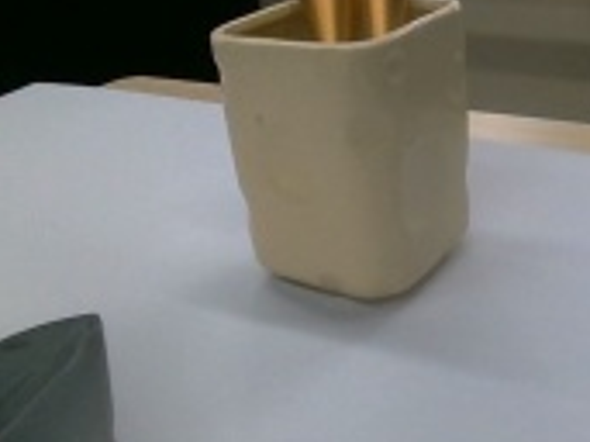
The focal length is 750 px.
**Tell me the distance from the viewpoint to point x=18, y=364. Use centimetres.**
8.1 cm

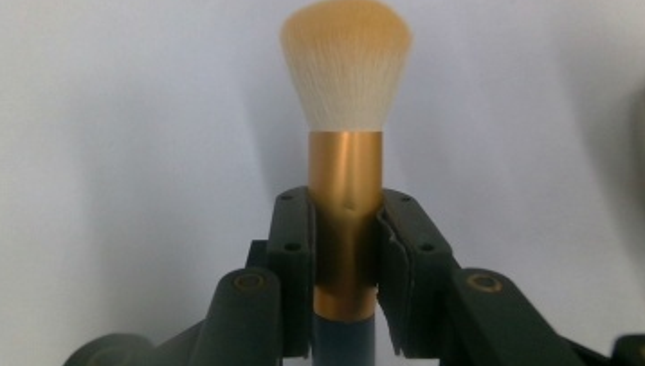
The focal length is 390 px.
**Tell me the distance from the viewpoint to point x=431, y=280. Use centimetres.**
6.6 cm

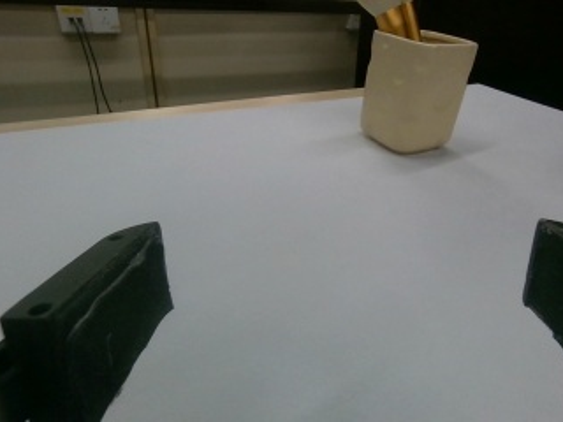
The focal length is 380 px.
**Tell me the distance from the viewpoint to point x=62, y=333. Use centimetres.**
5.8 cm

